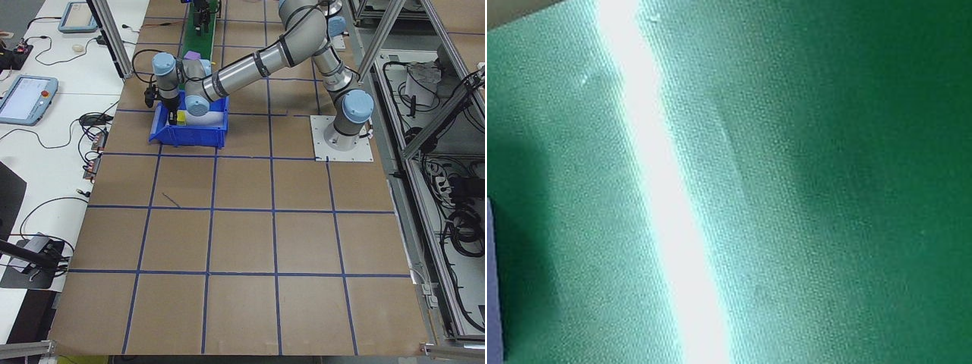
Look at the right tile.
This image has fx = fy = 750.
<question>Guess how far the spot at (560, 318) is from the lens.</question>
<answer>It's 23.6 centimeters away.</answer>
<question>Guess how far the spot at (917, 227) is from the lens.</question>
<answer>It's 19.5 centimeters away.</answer>
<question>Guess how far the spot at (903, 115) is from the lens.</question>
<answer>It's 19.0 centimeters away.</answer>
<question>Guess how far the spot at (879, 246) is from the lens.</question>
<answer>It's 19.9 centimeters away.</answer>
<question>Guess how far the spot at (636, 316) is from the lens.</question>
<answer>It's 22.7 centimeters away.</answer>
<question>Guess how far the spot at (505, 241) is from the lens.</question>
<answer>It's 23.6 centimeters away.</answer>
